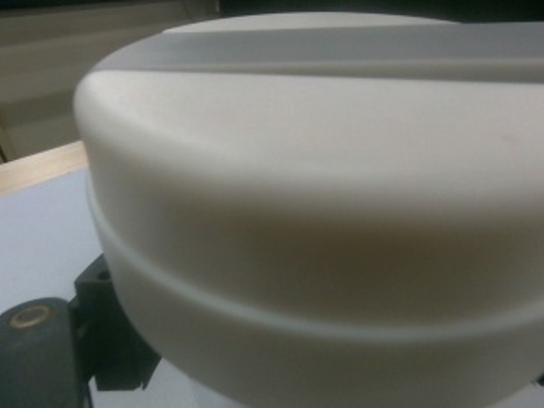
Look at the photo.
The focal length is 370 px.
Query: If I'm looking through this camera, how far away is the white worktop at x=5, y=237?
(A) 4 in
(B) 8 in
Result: B
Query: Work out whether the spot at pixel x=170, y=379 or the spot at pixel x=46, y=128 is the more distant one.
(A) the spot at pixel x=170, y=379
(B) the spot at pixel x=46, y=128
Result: B
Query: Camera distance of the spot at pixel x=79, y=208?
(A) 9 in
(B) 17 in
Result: A
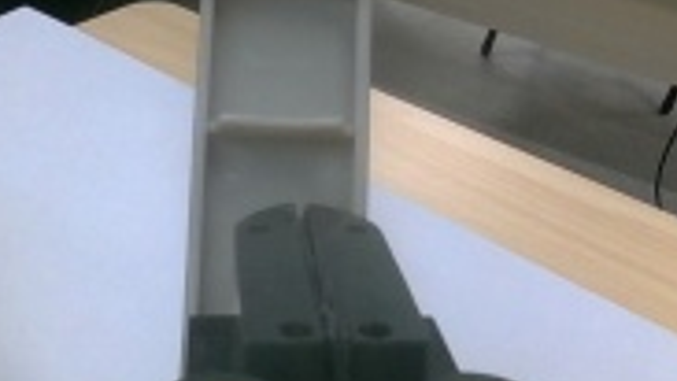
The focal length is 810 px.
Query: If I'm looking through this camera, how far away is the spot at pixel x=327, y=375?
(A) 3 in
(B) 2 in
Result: A
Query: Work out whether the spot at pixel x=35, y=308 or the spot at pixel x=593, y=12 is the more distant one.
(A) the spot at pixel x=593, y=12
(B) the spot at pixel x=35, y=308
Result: A
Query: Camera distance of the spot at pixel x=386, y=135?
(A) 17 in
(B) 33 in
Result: A
